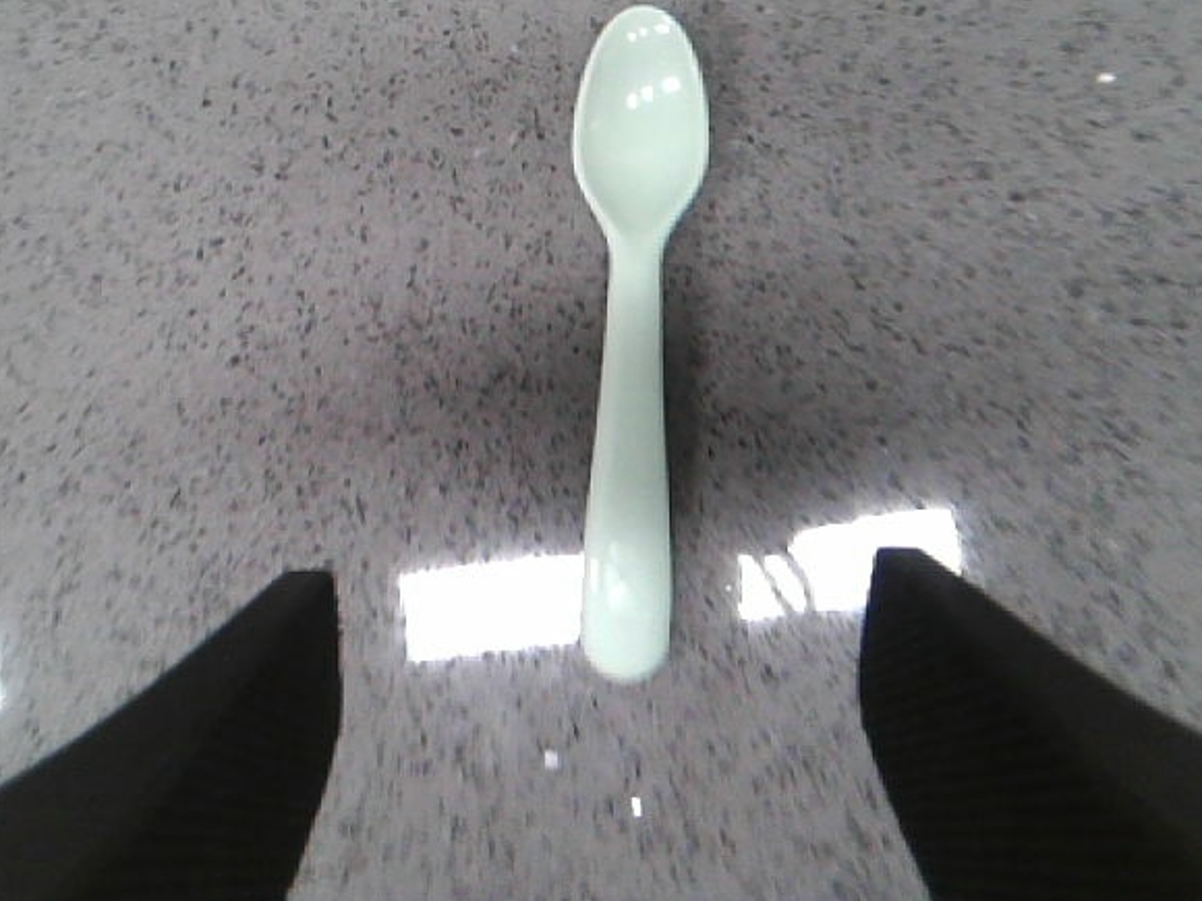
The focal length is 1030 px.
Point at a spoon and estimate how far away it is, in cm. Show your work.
Location: (641, 112)
Opposite edges: (640, 7), (640, 678)
Apparent span = 678 - 7 = 671 px
Real span ≈ 16.1 cm
Depth = focal length × real span / apparent span = 1030 × 16.1 / 671 = 24.7 cm
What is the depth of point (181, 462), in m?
0.266
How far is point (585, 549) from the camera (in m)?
0.251
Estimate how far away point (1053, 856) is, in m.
0.076
